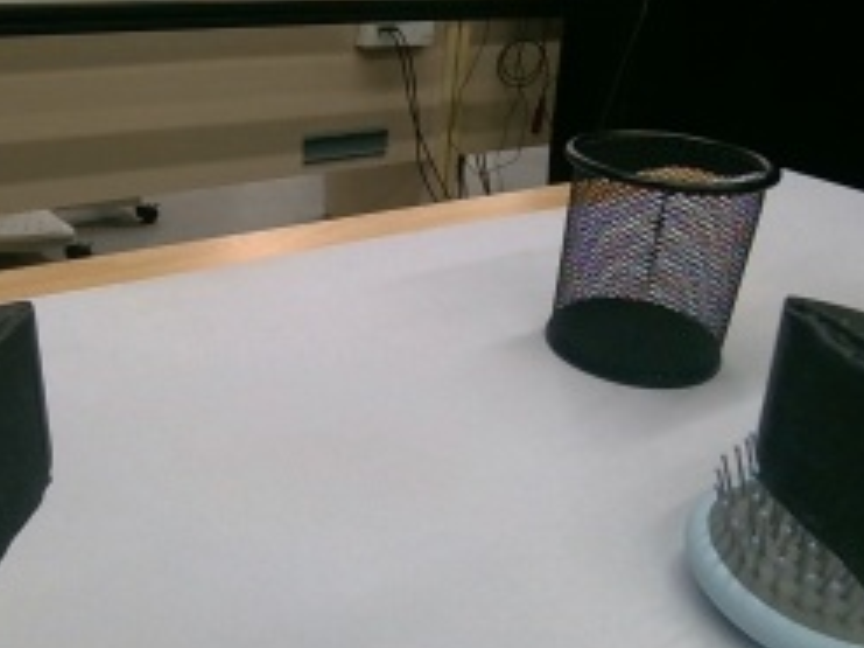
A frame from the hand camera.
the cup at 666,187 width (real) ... 7.7 centimeters
